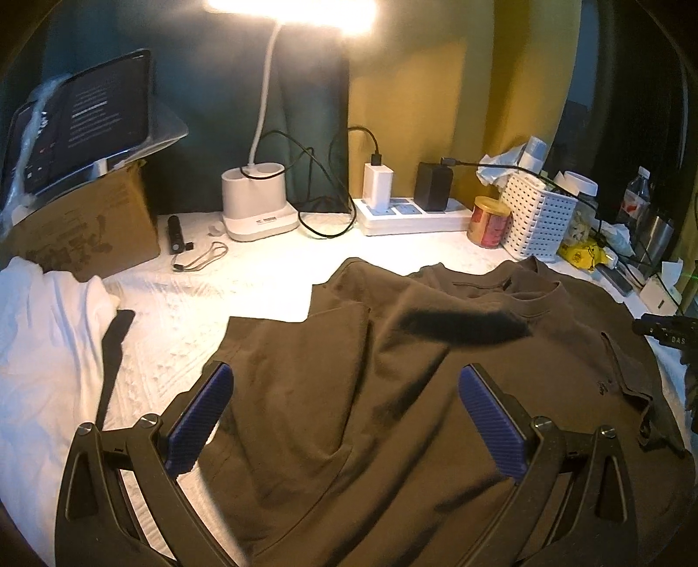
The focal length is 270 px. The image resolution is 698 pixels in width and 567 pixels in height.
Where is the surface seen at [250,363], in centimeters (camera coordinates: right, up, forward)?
(-6.6, -5.2, 17.2)

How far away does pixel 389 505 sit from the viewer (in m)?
0.12

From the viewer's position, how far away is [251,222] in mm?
333

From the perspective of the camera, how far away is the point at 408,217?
1.132 feet

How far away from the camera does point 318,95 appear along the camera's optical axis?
27.9 cm

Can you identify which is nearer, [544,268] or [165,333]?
[165,333]

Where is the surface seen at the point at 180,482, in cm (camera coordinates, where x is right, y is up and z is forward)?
(-10.9, -12.6, 11.5)

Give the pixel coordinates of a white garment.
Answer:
(44,349)

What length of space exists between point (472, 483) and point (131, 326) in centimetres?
31.3

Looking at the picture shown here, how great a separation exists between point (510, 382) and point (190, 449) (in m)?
0.22

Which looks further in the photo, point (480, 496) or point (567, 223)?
point (567, 223)

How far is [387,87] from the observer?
0.27 meters

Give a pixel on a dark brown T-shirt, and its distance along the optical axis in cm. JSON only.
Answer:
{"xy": [393, 393], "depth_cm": 16.8}

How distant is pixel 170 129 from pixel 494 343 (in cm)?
39.4

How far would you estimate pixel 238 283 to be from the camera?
25.9 centimetres

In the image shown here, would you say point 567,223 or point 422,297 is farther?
point 567,223

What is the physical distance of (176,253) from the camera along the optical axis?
0.947 feet

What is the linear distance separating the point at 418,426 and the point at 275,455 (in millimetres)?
93

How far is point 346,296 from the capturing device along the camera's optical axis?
0.23 meters
